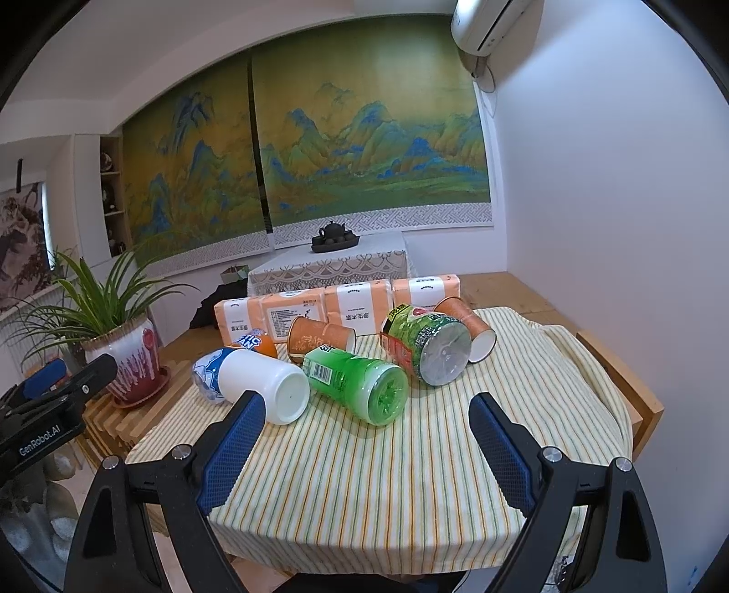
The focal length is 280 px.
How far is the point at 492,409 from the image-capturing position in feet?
0.309

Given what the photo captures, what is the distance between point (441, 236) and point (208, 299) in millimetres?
1525

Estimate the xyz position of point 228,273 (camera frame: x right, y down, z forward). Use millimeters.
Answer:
(-956, -301, 1777)

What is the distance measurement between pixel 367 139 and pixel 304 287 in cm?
105.4

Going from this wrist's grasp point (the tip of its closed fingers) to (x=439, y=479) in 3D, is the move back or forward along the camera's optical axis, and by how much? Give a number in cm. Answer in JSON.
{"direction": "forward", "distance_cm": 8.2}

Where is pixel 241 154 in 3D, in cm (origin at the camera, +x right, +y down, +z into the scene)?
(-85.5, -110.7, 155.9)

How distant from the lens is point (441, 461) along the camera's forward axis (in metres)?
0.229

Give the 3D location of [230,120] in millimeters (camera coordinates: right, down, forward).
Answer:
(-950, -1377, 1448)

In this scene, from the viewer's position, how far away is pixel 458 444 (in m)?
0.244

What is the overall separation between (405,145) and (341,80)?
2.063ft

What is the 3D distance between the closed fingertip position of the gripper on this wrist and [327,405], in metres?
0.217

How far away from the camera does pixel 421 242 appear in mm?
1736

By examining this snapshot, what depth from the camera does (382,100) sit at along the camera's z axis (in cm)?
137.7

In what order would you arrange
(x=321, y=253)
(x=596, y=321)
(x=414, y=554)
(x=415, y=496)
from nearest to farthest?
(x=414, y=554)
(x=415, y=496)
(x=596, y=321)
(x=321, y=253)

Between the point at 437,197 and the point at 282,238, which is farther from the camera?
the point at 282,238

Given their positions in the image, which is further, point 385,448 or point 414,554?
point 385,448

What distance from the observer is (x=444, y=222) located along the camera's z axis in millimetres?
1668

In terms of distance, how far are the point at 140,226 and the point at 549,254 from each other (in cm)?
301.0

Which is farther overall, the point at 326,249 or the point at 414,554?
the point at 326,249

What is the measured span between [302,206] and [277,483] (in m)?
1.751

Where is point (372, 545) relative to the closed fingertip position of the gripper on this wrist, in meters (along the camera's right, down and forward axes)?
(0.003, 0.135, 0.031)

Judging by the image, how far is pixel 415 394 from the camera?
32.8 cm

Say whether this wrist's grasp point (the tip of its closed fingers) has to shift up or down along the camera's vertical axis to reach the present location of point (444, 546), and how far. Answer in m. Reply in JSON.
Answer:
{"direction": "down", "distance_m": 0.135}

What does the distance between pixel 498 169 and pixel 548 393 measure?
1708mm

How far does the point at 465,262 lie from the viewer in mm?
1755

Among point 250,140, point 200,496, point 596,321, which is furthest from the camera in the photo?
point 250,140

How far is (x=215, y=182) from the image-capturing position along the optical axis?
164.1cm
